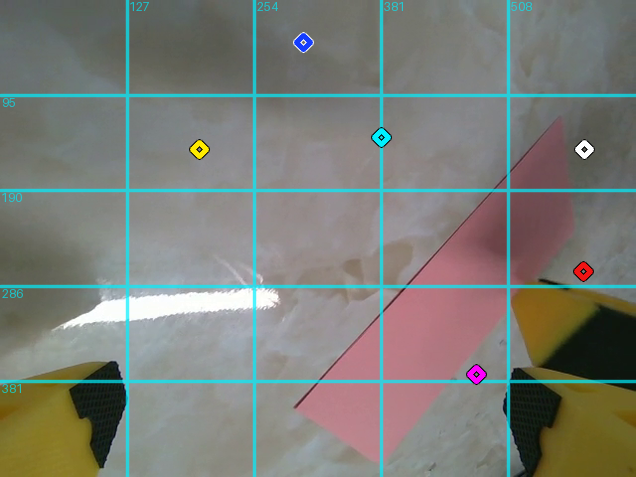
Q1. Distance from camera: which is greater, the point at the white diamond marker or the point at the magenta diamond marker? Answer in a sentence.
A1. The point at the magenta diamond marker is more distant.

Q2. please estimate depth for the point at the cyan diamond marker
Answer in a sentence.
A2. The camera is 0.139 m from the point at the cyan diamond marker.

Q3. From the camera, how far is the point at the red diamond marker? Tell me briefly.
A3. Approximately 0.308 m.

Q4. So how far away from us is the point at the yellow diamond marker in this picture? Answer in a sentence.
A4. That's 0.106 m.

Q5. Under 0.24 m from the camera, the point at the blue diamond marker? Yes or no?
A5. Yes

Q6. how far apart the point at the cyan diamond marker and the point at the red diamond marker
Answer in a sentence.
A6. They're about 0.263 m apart.

